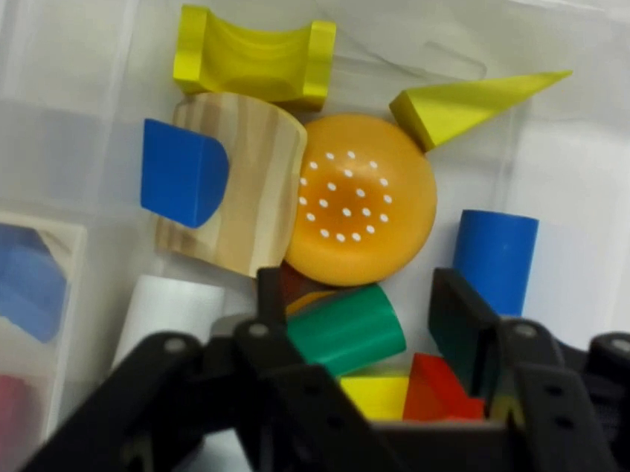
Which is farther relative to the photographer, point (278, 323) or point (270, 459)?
point (278, 323)

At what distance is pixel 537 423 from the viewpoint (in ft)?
0.30

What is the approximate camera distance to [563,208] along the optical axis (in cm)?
25.8

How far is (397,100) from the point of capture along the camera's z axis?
0.23 meters

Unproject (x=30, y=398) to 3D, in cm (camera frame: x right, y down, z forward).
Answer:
(-9.3, 5.3, 16.9)

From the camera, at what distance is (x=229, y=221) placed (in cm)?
21.4

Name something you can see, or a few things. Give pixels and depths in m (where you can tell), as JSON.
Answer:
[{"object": "blue cylinder", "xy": [496, 258], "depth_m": 0.223}, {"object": "green cylinder", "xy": [349, 331], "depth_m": 0.213}, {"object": "clear plastic bin", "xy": [67, 142]}]

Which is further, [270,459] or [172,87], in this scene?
[172,87]

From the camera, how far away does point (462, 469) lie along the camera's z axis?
0.292 feet

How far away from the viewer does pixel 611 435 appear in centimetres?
12.4

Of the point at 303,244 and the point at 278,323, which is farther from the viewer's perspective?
the point at 303,244

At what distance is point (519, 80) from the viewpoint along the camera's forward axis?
0.22 metres

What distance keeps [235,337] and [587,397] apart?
0.07 m

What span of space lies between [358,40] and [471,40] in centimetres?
4.9

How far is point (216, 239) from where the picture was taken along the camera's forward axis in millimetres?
217

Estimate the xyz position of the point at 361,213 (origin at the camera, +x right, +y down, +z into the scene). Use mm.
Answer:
(17, -8, 210)

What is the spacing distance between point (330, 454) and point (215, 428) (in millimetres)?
48

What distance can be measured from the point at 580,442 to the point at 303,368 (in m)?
0.04
